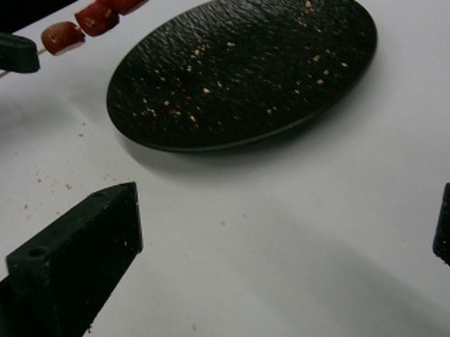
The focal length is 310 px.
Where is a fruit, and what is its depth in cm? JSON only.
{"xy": [62, 37], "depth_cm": 22.7}
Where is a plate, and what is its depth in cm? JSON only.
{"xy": [242, 77], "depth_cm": 23.3}
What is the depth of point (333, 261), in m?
0.142
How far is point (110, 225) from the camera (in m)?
0.075
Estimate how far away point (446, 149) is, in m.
0.165
